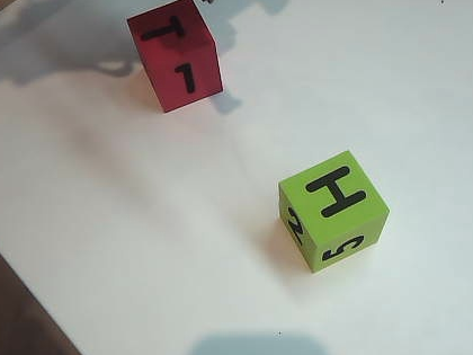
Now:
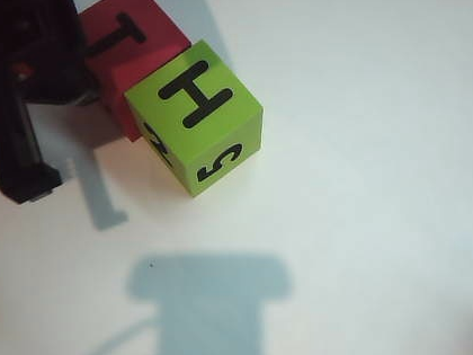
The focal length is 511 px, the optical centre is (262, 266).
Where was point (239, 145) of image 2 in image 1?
[362, 237]
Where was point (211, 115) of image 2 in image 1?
[345, 210]
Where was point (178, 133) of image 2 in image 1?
[315, 220]
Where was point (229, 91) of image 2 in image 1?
[363, 193]
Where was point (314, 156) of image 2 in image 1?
[425, 249]
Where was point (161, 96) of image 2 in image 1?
[308, 189]
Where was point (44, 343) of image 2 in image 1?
out of view
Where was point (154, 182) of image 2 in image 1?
[284, 259]
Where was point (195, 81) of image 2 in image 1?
[337, 182]
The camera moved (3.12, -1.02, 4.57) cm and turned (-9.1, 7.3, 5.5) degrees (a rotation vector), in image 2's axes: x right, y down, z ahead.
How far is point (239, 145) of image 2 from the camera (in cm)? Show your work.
Same point in image 1: (362, 237)
Lens distortion: small
With the camera's turn undone = (362, 237) rotated by (9.1, -7.3, -5.5) degrees = (290, 149)
Parallax in x = 290 - 239 = 51 px
Pixels from centre = 290 - 262 = 28 px
Depth = (focal length * move right - pixels from centre * move ahead) / parallax = (511 * 3.12 - 28 * 4.57) / 51 = (1594.32 - 127.96) / 51 = 1466.36 / 51 = 28.8 cm
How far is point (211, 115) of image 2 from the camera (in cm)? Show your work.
Same point in image 1: (345, 210)
Lens distortion: small
With the camera's turn undone = (345, 210) rotated by (9.1, -7.3, -5.5) degrees = (271, 122)
Parallax in x = 271 - 211 = 60 px
Pixels from centre = 271 - 262 = 9 px
Depth = (focal length * move right - pixels from centre * move ahead) / parallax = (511 * 3.12 - 9 * 4.57) / 60 = (1594.32 - 41.13) / 60 = 1553.19 / 60 = 25.9 cm
